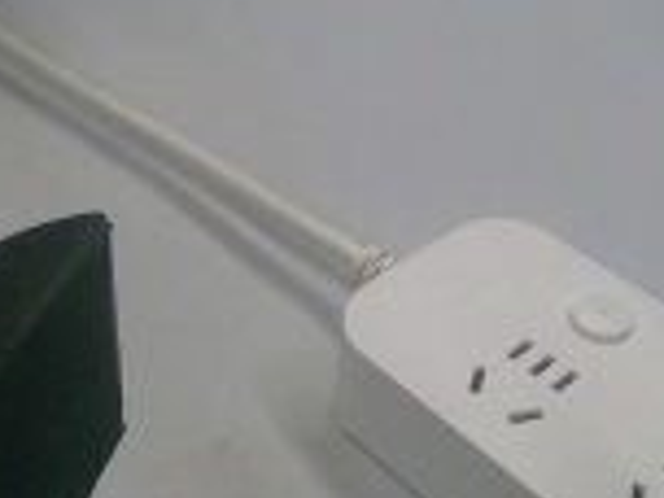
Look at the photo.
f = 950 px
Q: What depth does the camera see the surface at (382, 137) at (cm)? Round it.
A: It's 33 centimeters away.
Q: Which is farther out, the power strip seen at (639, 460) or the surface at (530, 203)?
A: The surface at (530, 203) lies farther out.
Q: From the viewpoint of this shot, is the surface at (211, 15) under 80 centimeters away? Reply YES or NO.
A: YES
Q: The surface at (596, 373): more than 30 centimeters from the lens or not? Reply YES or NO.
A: NO
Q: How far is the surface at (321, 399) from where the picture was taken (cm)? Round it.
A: 24 centimeters from the camera.
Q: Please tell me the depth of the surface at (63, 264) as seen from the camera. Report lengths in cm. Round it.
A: Estimated at 8 centimeters.
